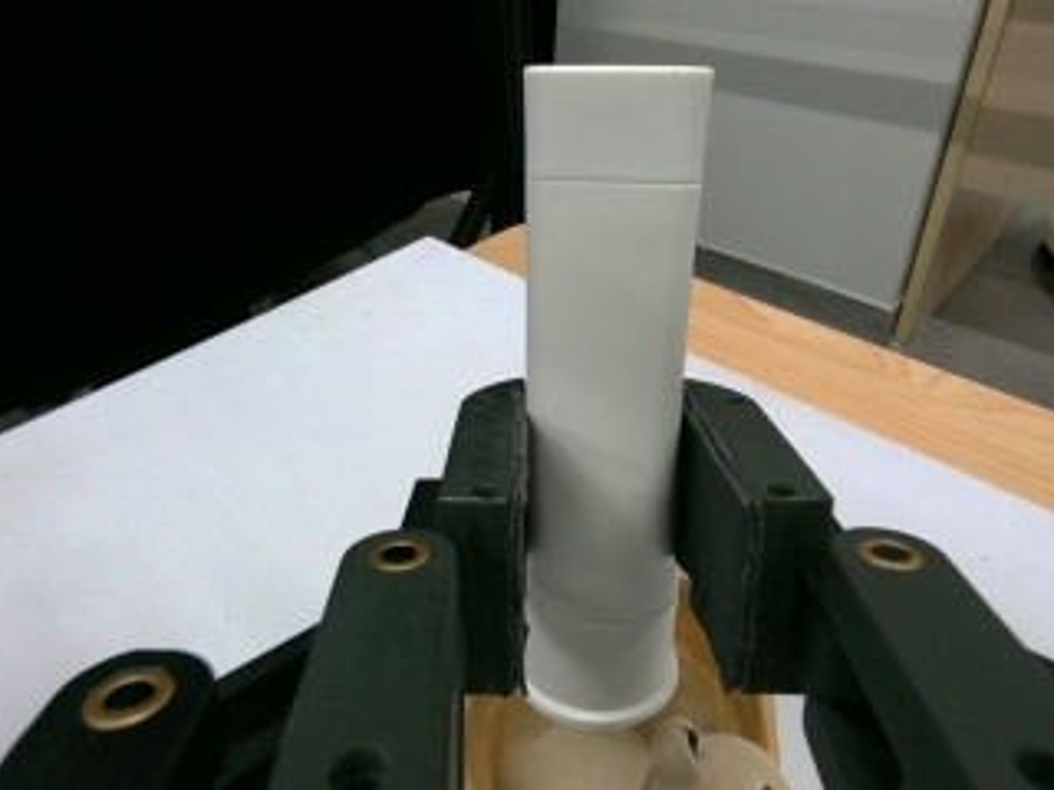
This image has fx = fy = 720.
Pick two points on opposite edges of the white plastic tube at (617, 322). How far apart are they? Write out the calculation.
Actual size ≈ 8.2 cm
Edge pixels: (617, 67), (617, 725)
Size in pixels = 725 - 67 = 658 px
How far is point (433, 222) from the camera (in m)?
1.900
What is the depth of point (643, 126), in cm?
7.4
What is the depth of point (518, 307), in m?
0.417
